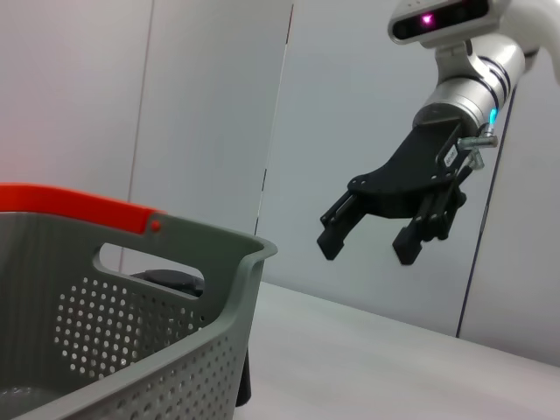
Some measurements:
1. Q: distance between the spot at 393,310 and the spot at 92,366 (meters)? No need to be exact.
0.56
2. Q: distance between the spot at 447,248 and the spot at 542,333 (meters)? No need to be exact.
0.18
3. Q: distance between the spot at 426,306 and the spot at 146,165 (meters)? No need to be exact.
0.51
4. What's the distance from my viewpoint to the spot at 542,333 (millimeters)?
811
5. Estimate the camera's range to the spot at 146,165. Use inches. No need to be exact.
26
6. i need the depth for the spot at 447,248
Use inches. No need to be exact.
34
